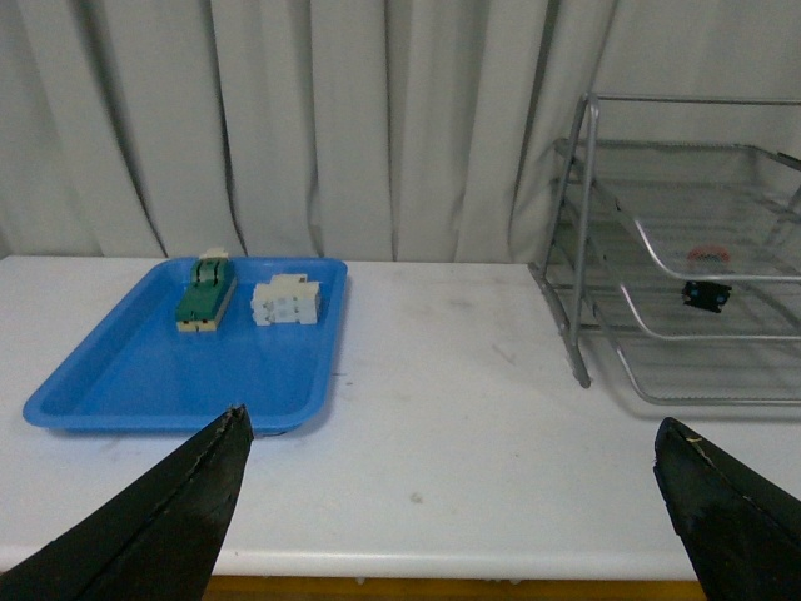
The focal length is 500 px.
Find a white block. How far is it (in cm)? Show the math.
Pixel: (284, 302)
Endpoints: (252, 299), (319, 299)
Size in the image = 319 - 252 = 67 px
Real size ≈ 7.9 cm
Depth = focal length * real size / size in the image = 500 * 7.9 / 67 = 59.0 cm
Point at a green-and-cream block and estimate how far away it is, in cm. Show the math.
Pixel: (204, 291)
Endpoints: (187, 287), (228, 303)
Size in the image = sqrt((228 - 187)^2 + (303 - 287)^2) = 44 px
Real size ≈ 5.5 cm
Depth = focal length * real size / size in the image = 500 * 5.5 / 44 = 62.5 cm
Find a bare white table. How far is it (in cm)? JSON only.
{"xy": [451, 415], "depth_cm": 48.0}
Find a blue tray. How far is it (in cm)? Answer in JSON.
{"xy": [124, 377], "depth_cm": 52.8}
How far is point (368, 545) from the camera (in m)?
0.363
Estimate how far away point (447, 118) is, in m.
0.634
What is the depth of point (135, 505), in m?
0.071
